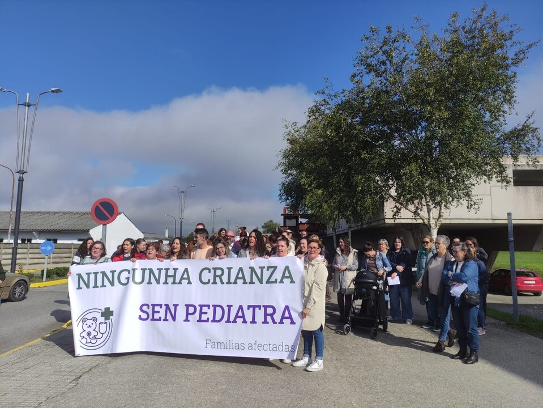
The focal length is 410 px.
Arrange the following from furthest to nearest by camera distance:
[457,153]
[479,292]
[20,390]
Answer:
[457,153] → [479,292] → [20,390]

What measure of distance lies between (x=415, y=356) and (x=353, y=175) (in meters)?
9.40

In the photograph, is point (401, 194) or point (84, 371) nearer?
point (84, 371)

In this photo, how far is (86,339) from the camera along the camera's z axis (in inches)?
247

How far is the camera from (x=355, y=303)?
36.4 ft

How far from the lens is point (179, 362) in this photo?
5.84m

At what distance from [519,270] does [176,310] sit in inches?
804

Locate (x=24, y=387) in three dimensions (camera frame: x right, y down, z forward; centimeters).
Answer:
(-296, 221, 489)

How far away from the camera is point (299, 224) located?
33.4 m

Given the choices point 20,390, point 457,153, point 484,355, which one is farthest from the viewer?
point 457,153

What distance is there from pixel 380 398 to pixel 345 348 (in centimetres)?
224

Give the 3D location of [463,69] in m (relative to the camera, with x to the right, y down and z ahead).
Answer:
(6.16, -4.31, 13.05)

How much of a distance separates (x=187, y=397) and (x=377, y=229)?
29.9 m

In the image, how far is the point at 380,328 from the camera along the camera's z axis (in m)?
8.30

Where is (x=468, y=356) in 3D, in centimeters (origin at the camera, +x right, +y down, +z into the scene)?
(295, 228, 610)

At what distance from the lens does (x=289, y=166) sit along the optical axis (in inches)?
1265

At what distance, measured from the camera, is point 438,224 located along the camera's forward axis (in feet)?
56.2

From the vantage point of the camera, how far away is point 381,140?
48.7ft

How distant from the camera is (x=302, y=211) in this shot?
35406mm

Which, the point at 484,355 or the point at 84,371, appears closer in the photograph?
the point at 84,371

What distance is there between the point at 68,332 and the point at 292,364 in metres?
4.96

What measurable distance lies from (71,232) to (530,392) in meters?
51.6
